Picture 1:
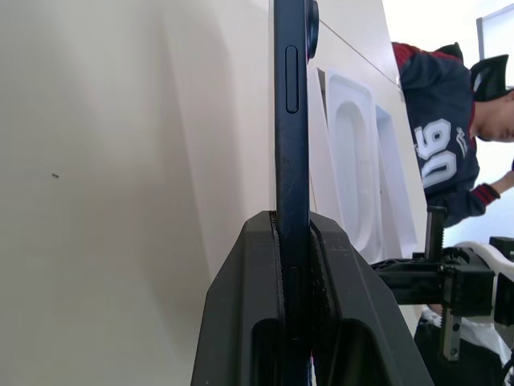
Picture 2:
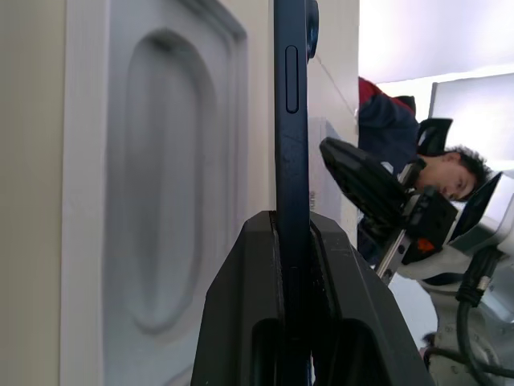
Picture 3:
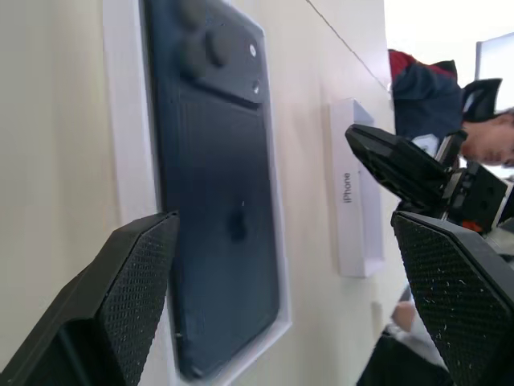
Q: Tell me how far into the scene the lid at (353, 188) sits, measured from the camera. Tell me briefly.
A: Around 12.8 inches.
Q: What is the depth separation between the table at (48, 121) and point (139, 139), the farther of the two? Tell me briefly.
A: Approximately 1.0 inches.
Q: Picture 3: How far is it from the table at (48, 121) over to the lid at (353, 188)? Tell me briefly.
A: Roughly 10.9 inches.
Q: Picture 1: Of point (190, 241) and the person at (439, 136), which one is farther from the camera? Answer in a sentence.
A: My answer is the person at (439, 136).
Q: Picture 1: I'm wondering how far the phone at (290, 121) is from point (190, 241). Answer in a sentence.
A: My estimate is 3.4 inches.
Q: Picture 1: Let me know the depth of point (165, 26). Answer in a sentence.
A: It's roughly 6.4 inches from the lens.
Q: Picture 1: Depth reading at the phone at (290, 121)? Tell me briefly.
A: 3.3 inches or so.
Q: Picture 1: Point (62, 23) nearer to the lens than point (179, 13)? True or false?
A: True.
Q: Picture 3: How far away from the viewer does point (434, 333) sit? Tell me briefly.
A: Looks like 3.1 inches.
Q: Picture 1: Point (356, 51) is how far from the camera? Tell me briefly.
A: Somewhere near 18.0 inches.
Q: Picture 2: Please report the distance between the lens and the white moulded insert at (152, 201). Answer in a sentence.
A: It's 5.6 inches away.
